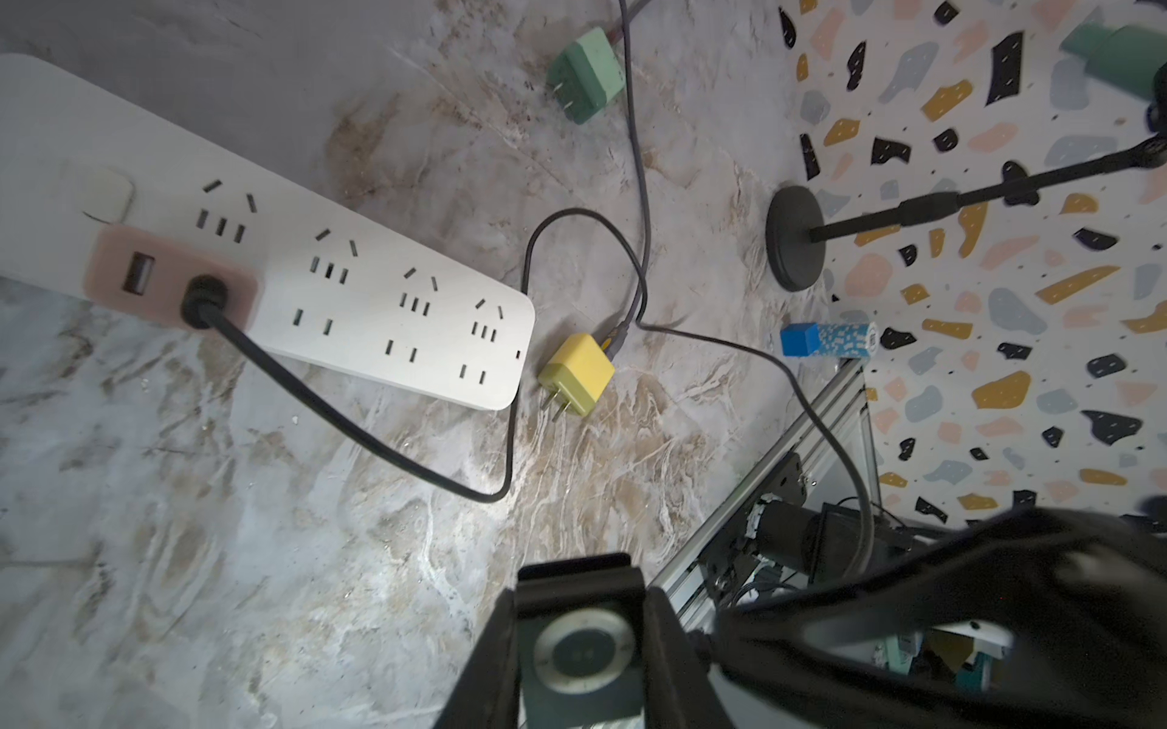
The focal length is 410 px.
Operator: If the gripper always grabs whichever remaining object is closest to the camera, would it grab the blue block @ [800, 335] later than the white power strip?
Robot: yes
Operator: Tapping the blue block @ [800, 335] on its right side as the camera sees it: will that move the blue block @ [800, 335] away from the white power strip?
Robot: no
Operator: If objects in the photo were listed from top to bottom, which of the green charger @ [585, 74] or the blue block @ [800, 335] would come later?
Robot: the blue block
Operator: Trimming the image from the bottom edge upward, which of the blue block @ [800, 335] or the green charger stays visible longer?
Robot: the green charger
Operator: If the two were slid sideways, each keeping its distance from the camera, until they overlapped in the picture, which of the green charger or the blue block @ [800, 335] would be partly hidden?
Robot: the blue block
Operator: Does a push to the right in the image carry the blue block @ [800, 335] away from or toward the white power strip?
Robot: away from
